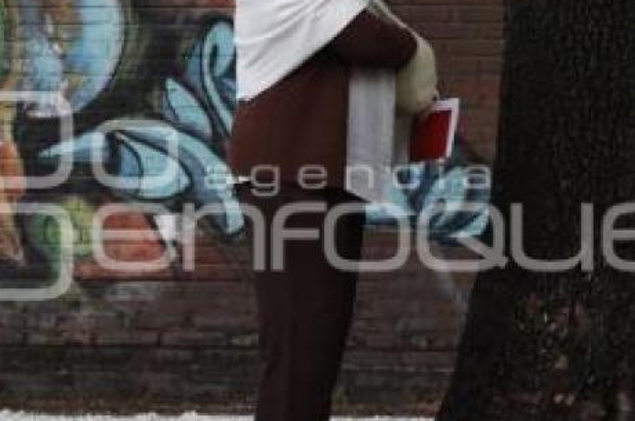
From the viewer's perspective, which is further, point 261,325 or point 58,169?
point 58,169

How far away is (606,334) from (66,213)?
9712mm

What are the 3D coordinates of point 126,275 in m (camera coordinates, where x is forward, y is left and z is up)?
(19.58, 1.01, -0.34)

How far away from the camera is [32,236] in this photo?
775 inches

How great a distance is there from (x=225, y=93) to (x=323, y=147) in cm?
973

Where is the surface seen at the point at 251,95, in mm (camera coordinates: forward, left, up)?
(9966, 177, 309)

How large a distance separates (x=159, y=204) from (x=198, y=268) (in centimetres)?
40

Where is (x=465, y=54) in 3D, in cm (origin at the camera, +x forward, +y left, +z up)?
(1917, -77, 81)

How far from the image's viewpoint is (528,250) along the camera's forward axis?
10.4 metres

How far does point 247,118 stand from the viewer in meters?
9.97

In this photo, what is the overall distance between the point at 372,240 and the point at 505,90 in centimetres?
877

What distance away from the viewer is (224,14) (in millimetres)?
19412

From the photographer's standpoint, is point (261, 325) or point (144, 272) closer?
point (261, 325)

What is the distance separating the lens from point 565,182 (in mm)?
10306

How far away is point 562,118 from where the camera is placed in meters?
10.3

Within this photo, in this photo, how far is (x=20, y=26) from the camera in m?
19.6

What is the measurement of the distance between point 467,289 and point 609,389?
9166mm

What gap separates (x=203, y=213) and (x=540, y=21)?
9.22 m

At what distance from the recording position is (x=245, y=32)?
1002cm

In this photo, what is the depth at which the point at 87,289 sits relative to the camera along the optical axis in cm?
1962
